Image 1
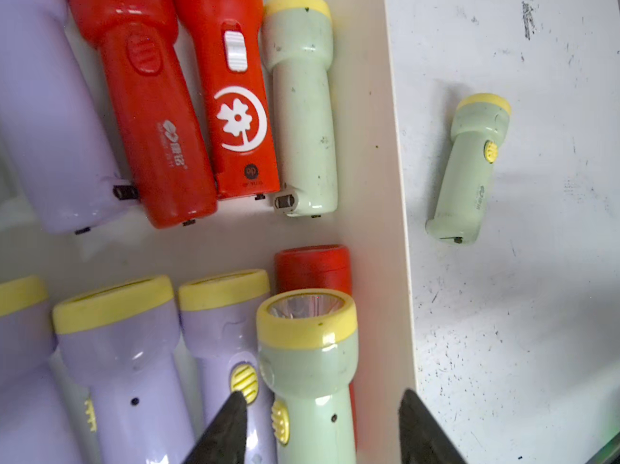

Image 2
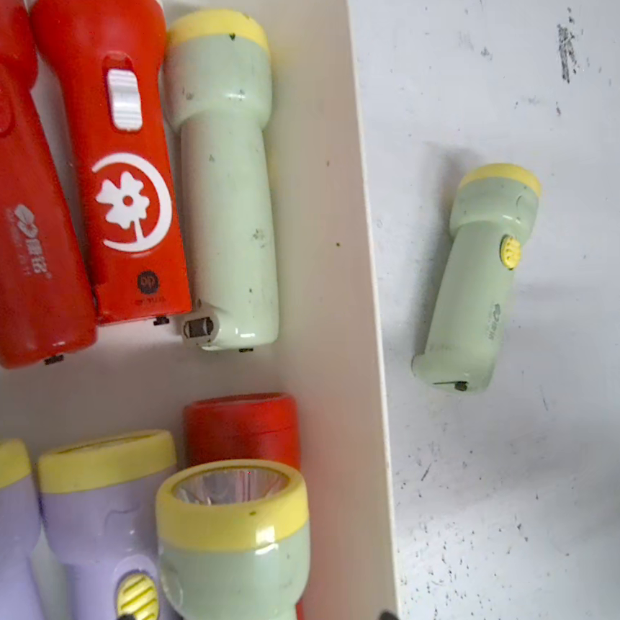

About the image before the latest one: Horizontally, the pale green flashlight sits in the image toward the right.
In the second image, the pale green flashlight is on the right.
